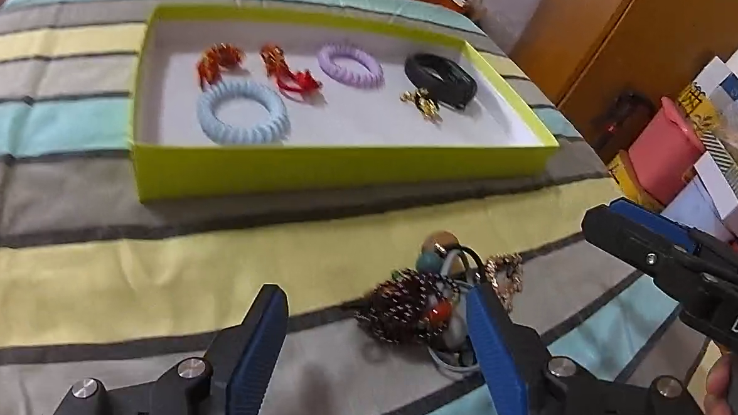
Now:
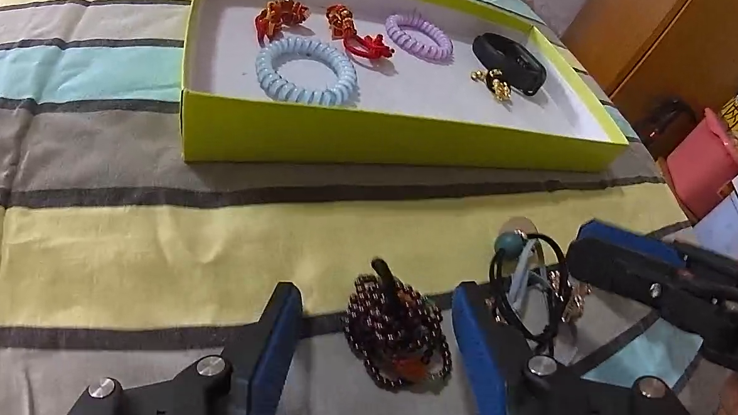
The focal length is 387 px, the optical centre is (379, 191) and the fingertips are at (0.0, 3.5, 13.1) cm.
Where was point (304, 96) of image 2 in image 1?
[238, 136]
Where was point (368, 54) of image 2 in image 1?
[299, 89]
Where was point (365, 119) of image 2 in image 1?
[294, 152]
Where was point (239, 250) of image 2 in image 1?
[188, 272]
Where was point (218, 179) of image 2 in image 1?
[169, 214]
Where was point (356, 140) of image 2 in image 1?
[288, 170]
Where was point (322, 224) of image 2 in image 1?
[259, 246]
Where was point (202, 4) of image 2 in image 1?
[148, 57]
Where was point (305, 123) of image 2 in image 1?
[240, 160]
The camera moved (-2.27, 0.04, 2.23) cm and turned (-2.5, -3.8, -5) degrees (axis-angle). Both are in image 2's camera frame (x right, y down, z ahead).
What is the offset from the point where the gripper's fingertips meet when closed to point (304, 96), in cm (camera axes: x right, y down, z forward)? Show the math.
In image 1: (238, 136)
Lens distortion: too large to triangulate
Depth by eye ≈ 17.4 cm
Right of the camera ≈ -3.5 cm
Down from the camera ≈ -4.4 cm
Offset = (right, down, depth) - fingertips = (-3.5, -4.4, 17.4) - (0.0, 3.5, 13.1) = (-3.5, -7.9, 4.3) cm
Would closing now pinch that exact spot? no
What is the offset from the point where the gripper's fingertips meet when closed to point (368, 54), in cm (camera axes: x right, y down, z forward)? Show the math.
In image 1: (299, 89)
Lens distortion: too large to triangulate
Depth by eye ≈ 21.6 cm
Right of the camera ≈ -0.7 cm
Down from the camera ≈ -8.0 cm
Offset = (right, down, depth) - fingertips = (-0.7, -8.0, 21.6) - (0.0, 3.5, 13.1) = (-0.7, -11.5, 8.5) cm
Would closing now pinch that exact spot? no
